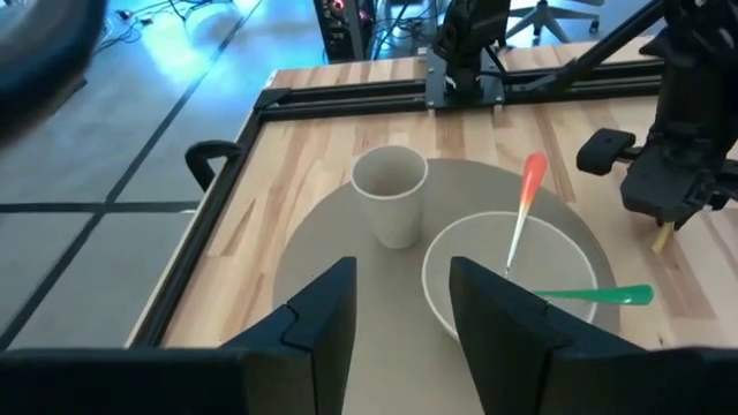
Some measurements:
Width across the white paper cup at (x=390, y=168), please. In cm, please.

The white paper cup at (x=390, y=168): about 7.0 centimeters.

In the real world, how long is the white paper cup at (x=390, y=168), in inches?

4.8 inches, roughly.

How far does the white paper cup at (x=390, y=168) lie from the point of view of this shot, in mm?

Close to 440 millimeters.

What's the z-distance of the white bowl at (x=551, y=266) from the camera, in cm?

I'd say 36.5 centimeters.

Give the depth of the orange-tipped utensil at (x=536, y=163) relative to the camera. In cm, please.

It's about 37.8 centimeters away.

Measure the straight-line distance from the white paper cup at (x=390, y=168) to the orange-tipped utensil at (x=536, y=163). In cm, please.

Roughly 15.9 centimeters.

